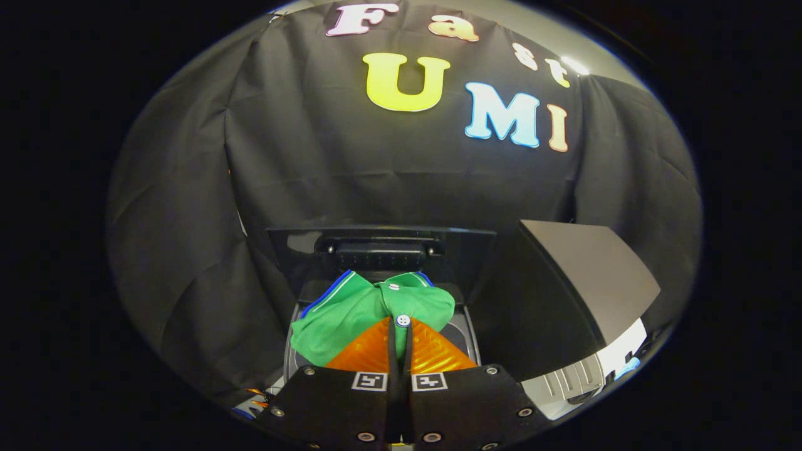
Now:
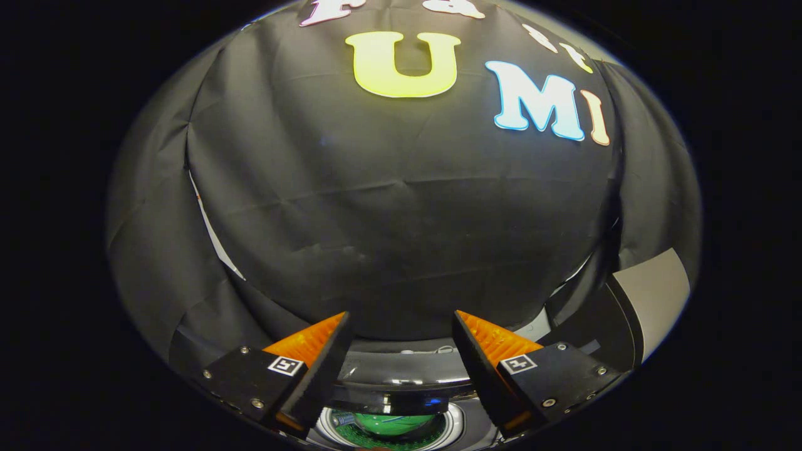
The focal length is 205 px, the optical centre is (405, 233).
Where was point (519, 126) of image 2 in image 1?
[483, 136]
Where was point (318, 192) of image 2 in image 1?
[331, 175]
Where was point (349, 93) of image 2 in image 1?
[362, 103]
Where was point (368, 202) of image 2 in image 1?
[367, 185]
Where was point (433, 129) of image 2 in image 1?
[418, 136]
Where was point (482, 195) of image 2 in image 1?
[450, 185]
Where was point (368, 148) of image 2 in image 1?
[371, 146]
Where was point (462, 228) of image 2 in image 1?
[434, 208]
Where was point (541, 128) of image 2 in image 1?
[501, 137]
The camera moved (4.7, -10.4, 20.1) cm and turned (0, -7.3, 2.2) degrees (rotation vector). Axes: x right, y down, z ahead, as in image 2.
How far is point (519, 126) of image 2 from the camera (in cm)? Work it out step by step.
In image 1: (483, 136)
Lens distortion: too large to triangulate
Depth by eye ≈ 45.6 cm
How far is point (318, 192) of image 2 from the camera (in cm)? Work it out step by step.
In image 1: (331, 175)
Lens distortion: too large to triangulate
Depth by eye ≈ 50.1 cm
